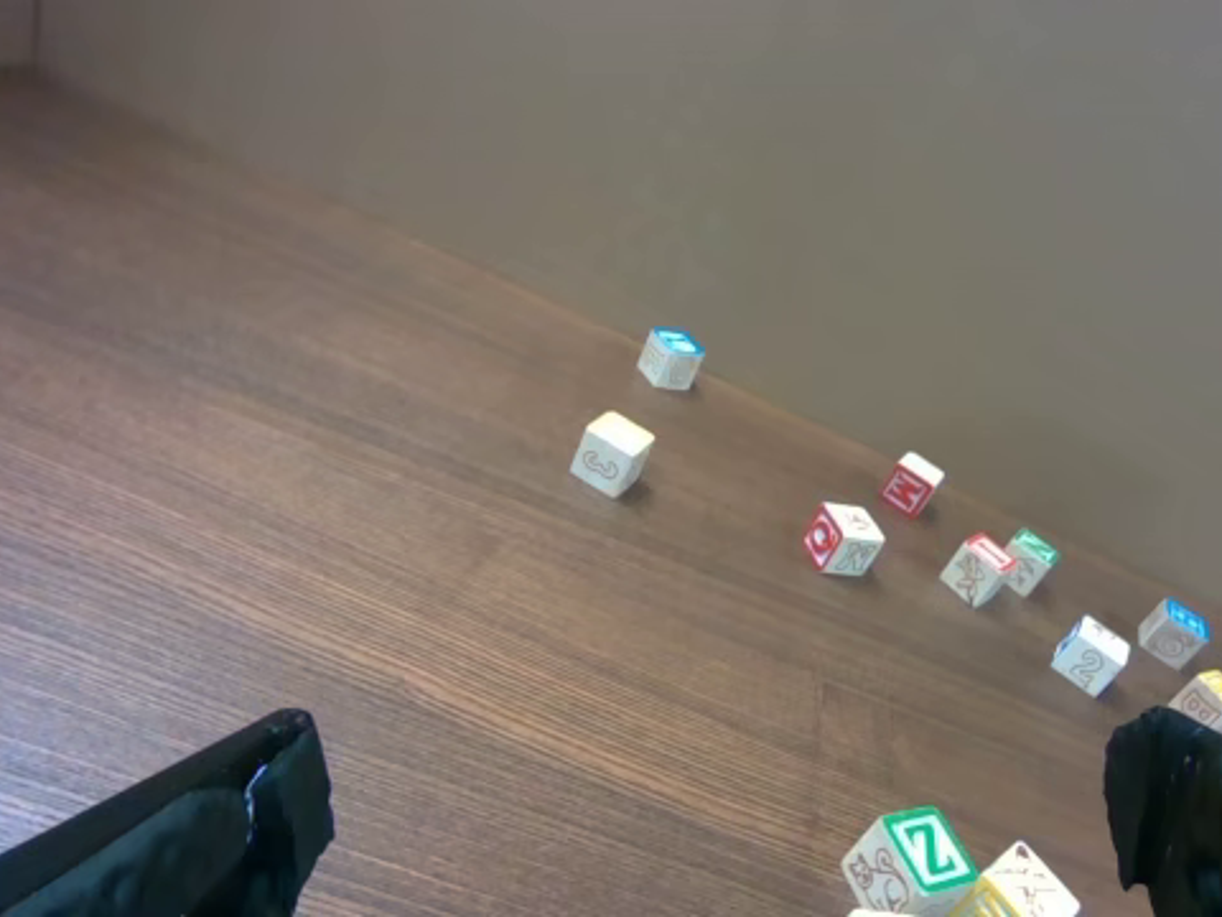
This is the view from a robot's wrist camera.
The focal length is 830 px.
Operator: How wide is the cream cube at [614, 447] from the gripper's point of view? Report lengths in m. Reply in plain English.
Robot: The cream cube at [614, 447] measures 0.032 m across.
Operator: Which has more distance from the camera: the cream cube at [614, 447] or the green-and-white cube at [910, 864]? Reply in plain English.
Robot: Measured from the camera, the farther of the green-and-white cube at [910, 864] and the cream cube at [614, 447] is the cream cube.
